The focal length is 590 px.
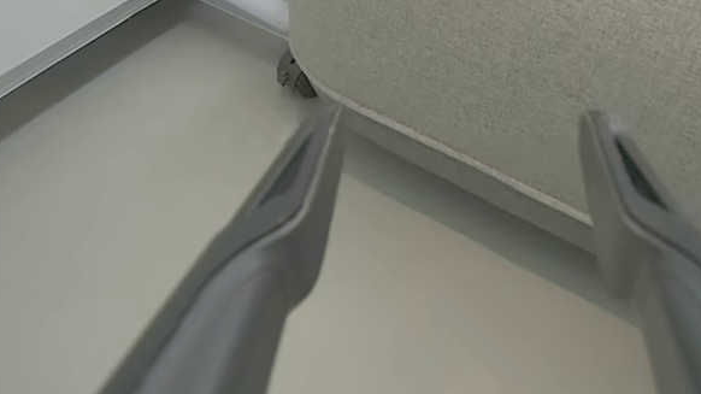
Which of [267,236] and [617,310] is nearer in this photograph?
[267,236]

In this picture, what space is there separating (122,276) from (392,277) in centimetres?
22.1

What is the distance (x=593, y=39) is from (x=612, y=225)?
0.899 feet

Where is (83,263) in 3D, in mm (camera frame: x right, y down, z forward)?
(-215, 51, 533)

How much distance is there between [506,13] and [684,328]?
0.310m

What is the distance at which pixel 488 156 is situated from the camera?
1.437 feet

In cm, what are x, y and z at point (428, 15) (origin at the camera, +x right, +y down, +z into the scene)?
(5.1, -12.1, 37.8)

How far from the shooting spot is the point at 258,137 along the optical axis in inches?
24.29

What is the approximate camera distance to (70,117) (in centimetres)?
62.4

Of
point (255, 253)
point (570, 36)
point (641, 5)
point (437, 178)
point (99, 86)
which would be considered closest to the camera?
point (255, 253)

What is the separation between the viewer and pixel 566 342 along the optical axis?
1.627ft

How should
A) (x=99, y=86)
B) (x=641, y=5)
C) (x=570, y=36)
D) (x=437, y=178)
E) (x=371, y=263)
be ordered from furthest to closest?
(x=99, y=86), (x=437, y=178), (x=371, y=263), (x=570, y=36), (x=641, y=5)

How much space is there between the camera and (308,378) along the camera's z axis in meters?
0.480

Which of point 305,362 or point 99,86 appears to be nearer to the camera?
point 305,362

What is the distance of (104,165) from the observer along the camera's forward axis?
1.937ft

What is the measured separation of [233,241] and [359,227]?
479 millimetres

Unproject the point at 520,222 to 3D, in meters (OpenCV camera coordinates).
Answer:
(0.164, 0.025, 0.561)

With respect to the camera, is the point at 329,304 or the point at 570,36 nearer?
the point at 570,36

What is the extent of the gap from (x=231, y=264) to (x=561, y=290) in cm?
49.6

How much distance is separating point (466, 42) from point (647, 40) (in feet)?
0.379

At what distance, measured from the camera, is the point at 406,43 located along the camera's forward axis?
0.407 m

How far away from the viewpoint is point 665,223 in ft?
0.257

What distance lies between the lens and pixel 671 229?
77 millimetres
